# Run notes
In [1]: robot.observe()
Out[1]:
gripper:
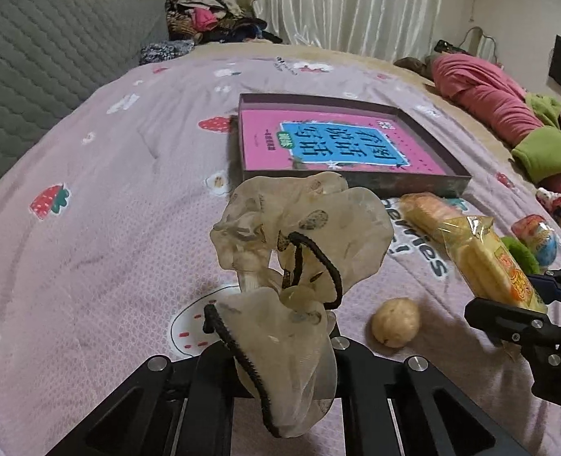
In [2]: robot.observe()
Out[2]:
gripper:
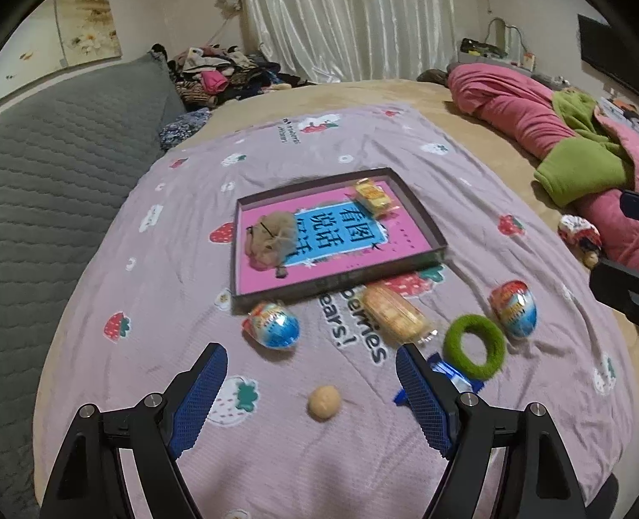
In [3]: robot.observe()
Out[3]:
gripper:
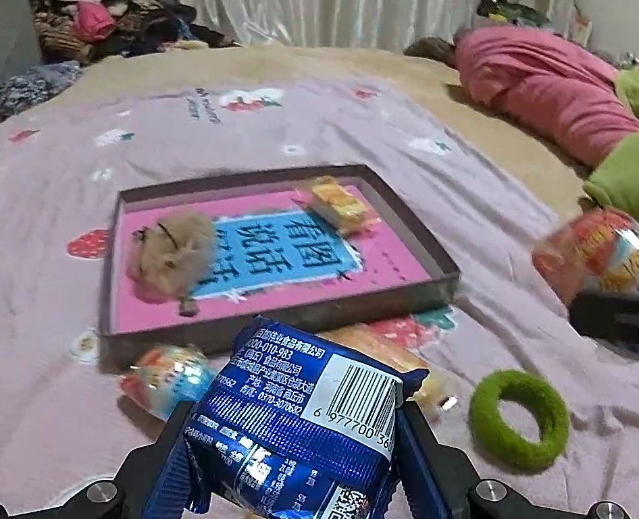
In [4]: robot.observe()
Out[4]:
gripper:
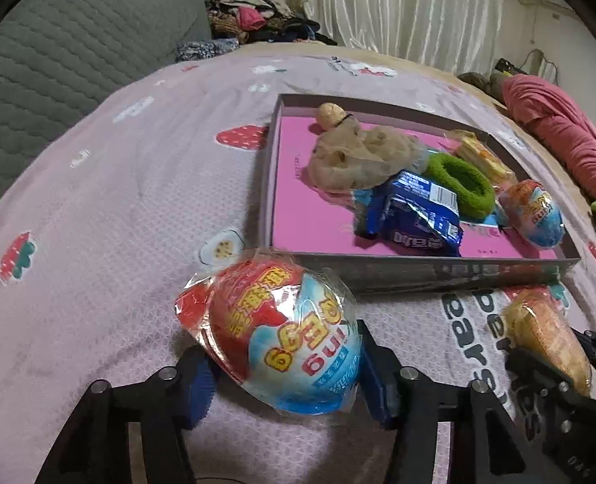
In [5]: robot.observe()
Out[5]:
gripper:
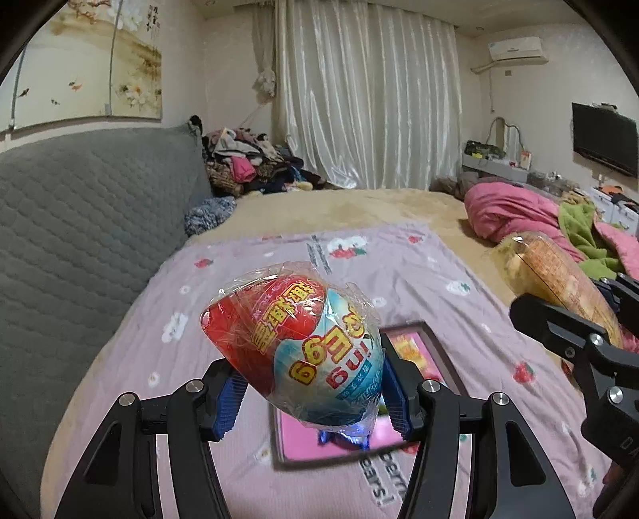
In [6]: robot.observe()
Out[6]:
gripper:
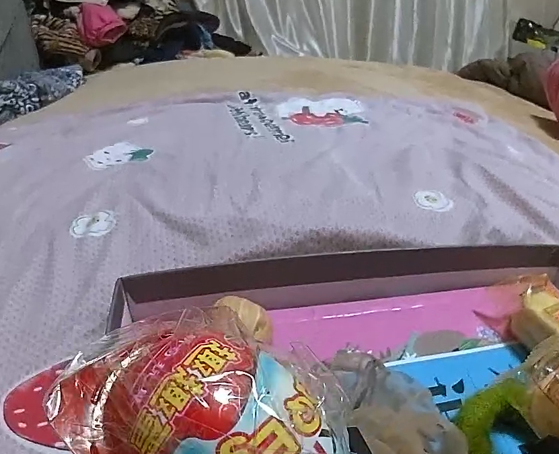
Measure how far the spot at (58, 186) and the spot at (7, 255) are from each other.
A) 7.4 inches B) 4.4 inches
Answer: B)
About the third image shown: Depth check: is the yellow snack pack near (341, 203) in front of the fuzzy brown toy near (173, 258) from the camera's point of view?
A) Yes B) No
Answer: B)
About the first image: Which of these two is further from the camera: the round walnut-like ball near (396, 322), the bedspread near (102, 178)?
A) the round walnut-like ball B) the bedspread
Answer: B)
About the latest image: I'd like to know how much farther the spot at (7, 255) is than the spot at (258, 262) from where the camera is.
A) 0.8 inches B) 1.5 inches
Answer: B)
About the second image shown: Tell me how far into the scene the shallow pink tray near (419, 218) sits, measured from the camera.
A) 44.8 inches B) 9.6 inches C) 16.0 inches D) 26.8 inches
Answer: C)
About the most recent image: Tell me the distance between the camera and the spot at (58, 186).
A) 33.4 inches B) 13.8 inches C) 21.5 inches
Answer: B)
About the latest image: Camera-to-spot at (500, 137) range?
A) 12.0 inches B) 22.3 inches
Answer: B)
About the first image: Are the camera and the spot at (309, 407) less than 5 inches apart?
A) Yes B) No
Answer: A)
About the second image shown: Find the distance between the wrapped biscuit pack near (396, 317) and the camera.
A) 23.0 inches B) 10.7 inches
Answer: B)
